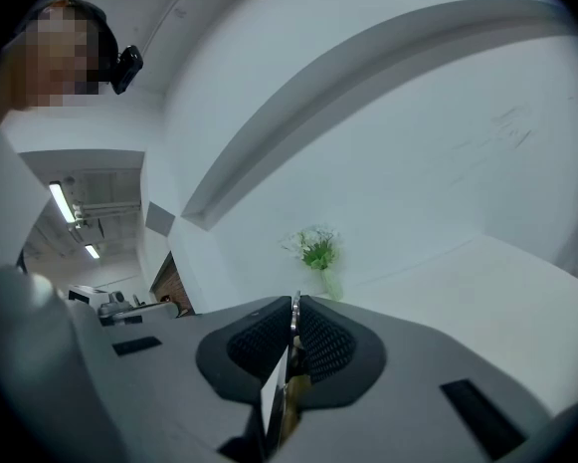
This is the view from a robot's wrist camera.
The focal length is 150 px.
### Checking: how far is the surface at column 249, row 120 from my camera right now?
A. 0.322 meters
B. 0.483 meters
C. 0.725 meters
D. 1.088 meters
B. 0.483 meters

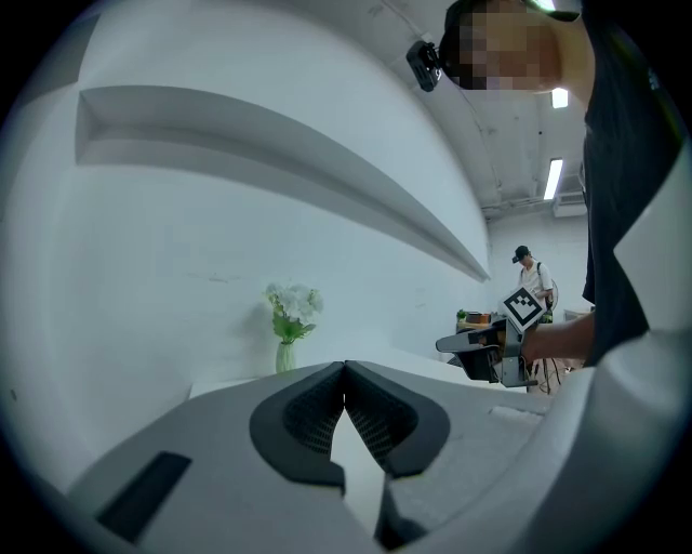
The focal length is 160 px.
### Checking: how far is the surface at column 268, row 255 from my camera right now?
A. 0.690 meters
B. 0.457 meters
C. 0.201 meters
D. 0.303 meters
B. 0.457 meters

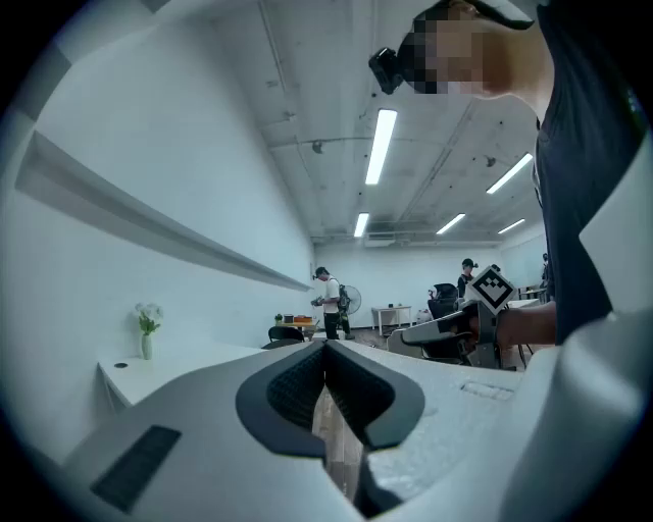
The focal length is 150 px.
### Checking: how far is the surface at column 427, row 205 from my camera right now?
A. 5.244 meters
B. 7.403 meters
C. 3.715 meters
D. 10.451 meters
C. 3.715 meters

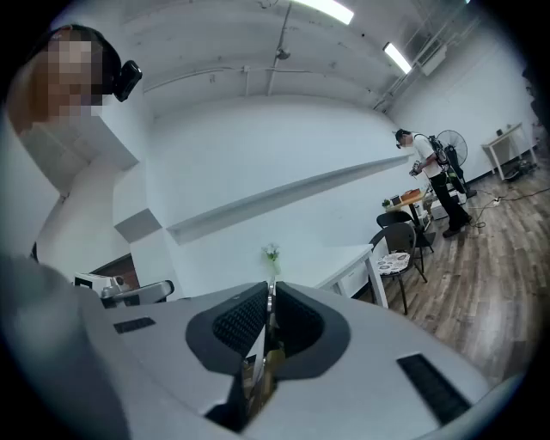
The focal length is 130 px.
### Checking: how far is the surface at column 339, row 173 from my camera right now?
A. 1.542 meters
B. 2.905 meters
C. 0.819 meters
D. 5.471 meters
A. 1.542 meters

